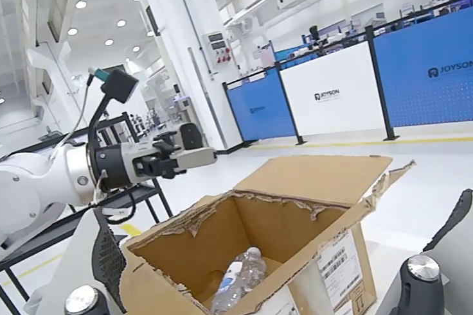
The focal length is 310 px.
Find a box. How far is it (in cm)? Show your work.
Position in the image: (300, 208)
Edge pixels: (149, 230), (372, 280)
Span in pixels = √((372 − 149)² + (280 − 230)²) = 229 px
Physical span ≈ 37.6 cm
Depth = focal length × physical span / span in pixels = 310 × 37.6 / 229 = 50.9 cm
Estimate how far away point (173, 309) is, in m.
0.336
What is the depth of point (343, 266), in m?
0.401
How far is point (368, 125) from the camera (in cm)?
343.4
